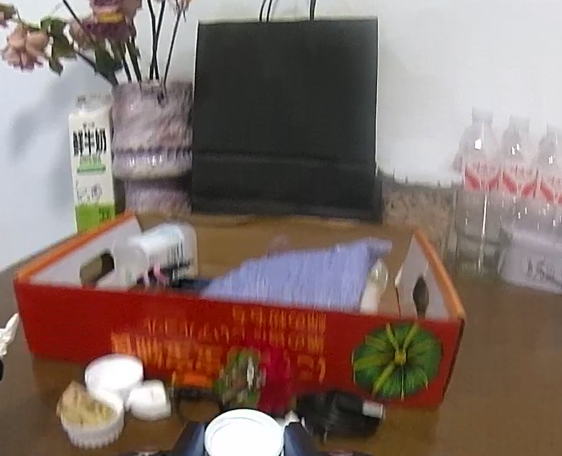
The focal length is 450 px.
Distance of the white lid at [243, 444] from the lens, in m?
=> Around 0.121 m.
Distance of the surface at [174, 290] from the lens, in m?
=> Around 0.359 m.
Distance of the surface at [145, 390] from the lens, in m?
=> Around 0.269 m.
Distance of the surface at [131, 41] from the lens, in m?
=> Around 0.568 m.
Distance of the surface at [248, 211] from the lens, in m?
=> Around 0.626 m.
